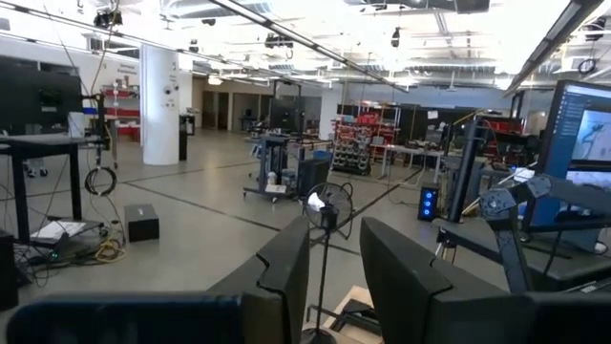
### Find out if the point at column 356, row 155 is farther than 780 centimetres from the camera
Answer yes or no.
No.

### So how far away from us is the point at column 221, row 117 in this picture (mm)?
About 5930 millimetres.

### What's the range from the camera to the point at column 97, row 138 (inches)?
About 107.0 inches.

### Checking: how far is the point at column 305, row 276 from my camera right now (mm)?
89 millimetres from the camera.

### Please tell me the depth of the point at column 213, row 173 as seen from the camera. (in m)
5.261 metres.

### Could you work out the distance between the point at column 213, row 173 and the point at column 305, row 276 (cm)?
Around 541.7 centimetres.

